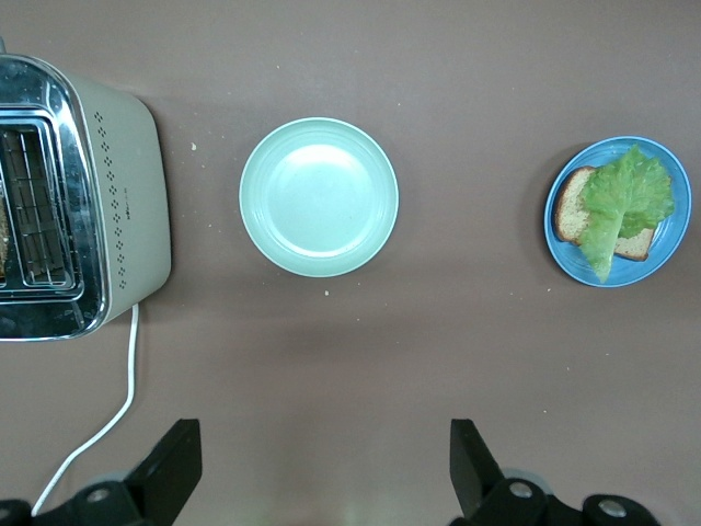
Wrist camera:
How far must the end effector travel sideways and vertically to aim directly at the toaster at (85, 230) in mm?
left: 226, up: 76
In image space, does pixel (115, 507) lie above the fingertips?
no
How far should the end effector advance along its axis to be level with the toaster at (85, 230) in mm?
213
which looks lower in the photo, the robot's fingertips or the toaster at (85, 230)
the robot's fingertips
